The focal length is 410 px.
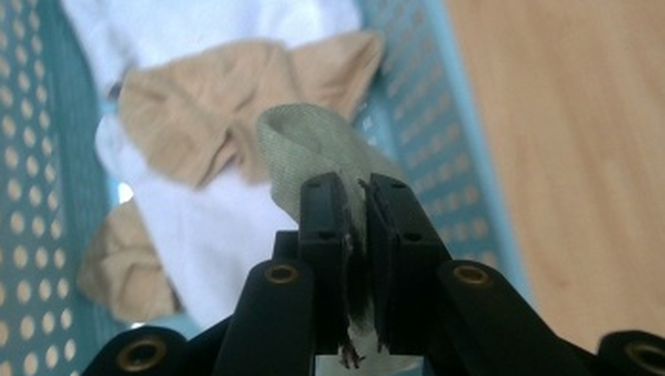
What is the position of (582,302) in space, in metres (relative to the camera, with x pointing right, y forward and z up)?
(0.155, 0.262, -0.072)

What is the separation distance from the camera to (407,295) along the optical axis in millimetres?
79

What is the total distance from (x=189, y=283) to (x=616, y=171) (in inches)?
11.08

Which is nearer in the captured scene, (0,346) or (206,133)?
(0,346)

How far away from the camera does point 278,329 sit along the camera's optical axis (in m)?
0.060

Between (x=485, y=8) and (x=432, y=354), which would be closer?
(x=432, y=354)

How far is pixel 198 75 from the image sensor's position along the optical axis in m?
0.230

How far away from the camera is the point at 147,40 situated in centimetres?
24.0

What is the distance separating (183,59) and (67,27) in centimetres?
8.0

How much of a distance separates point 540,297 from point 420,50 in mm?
167

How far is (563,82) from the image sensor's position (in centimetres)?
29.6

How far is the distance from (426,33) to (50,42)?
0.212 metres

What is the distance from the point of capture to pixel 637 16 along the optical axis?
0.320 meters

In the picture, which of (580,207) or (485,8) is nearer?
(580,207)

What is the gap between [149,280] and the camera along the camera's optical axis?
21.4cm

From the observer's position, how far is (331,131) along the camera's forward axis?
13.0 cm

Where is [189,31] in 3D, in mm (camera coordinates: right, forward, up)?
(-88, 247, 95)

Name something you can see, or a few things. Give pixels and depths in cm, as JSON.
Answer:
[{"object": "basket", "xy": [4, 152], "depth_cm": 17.3}]
